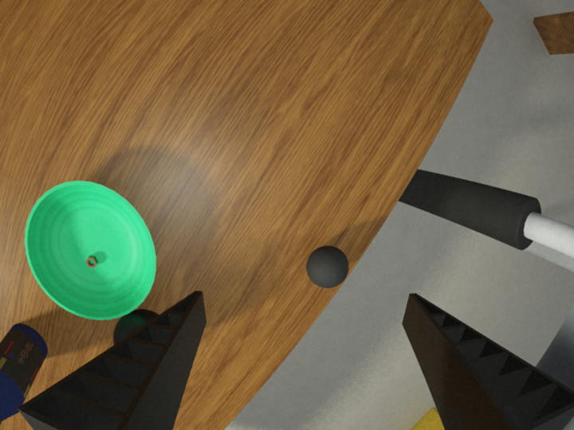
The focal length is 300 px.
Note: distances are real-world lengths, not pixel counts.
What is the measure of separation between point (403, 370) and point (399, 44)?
1776 mm

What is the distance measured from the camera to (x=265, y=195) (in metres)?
0.26

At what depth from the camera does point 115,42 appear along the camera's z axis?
18.7 cm

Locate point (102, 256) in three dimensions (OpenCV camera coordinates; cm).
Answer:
(-16.3, 3.6, 22.5)

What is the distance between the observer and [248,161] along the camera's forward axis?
246mm

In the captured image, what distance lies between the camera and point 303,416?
1386 mm

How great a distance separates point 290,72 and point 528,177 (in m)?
1.96

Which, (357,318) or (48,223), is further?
(357,318)

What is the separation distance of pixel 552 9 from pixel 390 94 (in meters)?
2.62

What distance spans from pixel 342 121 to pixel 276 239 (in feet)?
0.41

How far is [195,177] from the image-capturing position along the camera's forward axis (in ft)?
0.78

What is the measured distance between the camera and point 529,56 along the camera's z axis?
4.029 feet

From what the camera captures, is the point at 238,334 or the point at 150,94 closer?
the point at 150,94

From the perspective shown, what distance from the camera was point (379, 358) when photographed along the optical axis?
1410 mm

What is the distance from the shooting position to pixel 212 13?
203 millimetres

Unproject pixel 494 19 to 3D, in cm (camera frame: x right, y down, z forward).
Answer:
(113.5, -107.0, 109.1)
